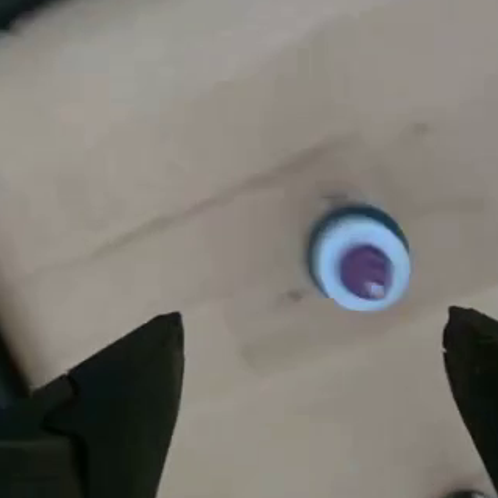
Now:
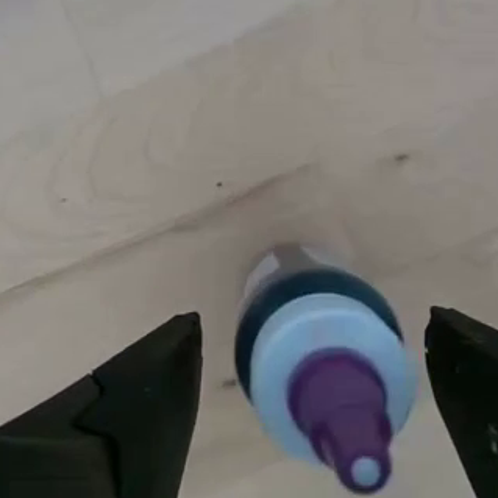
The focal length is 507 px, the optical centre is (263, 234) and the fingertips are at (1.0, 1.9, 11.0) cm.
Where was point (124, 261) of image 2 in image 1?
[212, 211]
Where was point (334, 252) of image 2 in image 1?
[369, 200]
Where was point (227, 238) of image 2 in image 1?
[288, 192]
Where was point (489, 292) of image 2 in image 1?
[486, 228]
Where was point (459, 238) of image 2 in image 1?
[464, 187]
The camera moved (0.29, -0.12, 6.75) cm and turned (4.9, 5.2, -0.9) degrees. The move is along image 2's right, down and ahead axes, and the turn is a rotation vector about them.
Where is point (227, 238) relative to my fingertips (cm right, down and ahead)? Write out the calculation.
Match in image 1: (288, 192)
Lens distortion: small, but the point shifts too little to triangulate reliably
Depth by eye ≈ 17.9 cm
Right of the camera = (x − centre x) × depth / focal length = (227 − 263) × 17.9 / 507 = -1.3 cm
Down from the camera = (y − centre y) × depth / focal length = (238 − 234) × 17.9 / 507 = 0.1 cm
From the fingertips = (right, down, depth) − fingertips = (-1.3, 0.1, 17.9) − (1.0, 1.9, 11.0) = (-2.3, -1.8, 6.9) cm
Between the fingers? no
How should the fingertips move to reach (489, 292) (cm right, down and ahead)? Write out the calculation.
Match in image 1: (486, 228)
Lens distortion: small
With the camera's turn undone = (486, 228) rotated by (-4.9, -5.2, 0.9) degrees = (433, 274)
Shift in x = 433 − 489 = -56 px
Pixels from centre = 433 − 263 = 170 px
Depth = (focal length × move right − pixels from centre × move ahead) / shift = (507 × 0.29 − 170 × 6.75) / (-56) = (147.03 − 1147.5) / (-56) = -1000.47 / (-56) = 17.9 cm
Right of the camera = (x − centre x) × depth / focal length = (489 − 263) × 17.9 / 507 = 8.0 cm
Down from the camera = (y − centre y) × depth / focal length = (292 − 234) × 17.9 / 507 = 2.0 cm
From the fingertips = (right, down, depth) − fingertips = (8.0, 2.0, 17.9) − (1.0, 1.9, 11.0) = (7.0, 0.1, 6.9) cm
Between the fingers? no
